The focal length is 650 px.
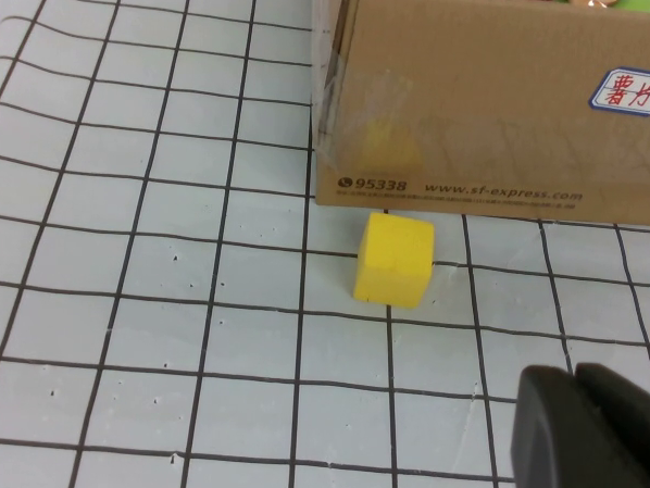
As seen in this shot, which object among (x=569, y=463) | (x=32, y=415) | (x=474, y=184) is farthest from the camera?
(x=474, y=184)

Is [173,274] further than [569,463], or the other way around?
[173,274]

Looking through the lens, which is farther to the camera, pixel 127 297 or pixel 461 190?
pixel 461 190

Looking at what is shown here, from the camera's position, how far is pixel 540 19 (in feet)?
0.924

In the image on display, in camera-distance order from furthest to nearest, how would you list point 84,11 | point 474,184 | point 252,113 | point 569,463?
point 84,11, point 252,113, point 474,184, point 569,463

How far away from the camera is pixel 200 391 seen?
0.326m

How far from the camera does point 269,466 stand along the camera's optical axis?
30.9cm

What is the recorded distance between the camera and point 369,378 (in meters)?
0.342

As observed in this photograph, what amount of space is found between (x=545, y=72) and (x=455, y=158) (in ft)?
0.228

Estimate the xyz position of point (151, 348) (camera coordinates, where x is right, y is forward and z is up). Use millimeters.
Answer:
(-89, 336, -54)

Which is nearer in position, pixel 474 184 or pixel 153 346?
pixel 153 346

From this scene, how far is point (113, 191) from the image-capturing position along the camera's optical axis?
1.284ft

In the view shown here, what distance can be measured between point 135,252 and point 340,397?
0.140 metres

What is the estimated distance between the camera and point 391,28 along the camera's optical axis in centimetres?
28.2

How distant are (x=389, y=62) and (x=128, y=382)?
198 millimetres

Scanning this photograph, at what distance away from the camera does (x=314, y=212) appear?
0.401 meters

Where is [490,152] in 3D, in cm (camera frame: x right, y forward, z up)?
(8.9, 35.6, 4.9)

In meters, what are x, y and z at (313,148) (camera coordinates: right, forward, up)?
(-0.008, 0.432, 0.063)

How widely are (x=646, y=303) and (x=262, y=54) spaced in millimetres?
304

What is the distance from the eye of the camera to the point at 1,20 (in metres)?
0.461

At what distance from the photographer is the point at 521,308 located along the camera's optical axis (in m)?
0.379

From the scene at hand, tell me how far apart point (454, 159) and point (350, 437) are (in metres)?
0.158

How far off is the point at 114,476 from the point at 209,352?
73 millimetres
